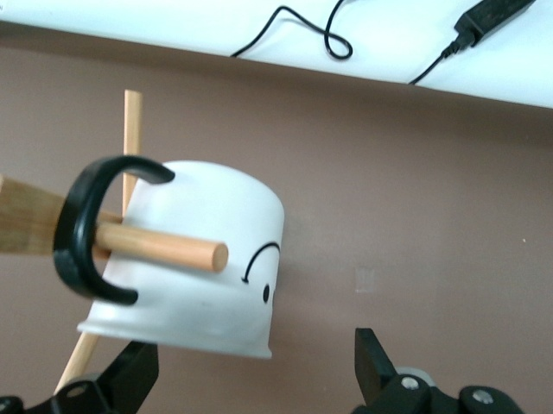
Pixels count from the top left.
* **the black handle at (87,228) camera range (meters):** 0.114
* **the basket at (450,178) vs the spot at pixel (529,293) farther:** not visible
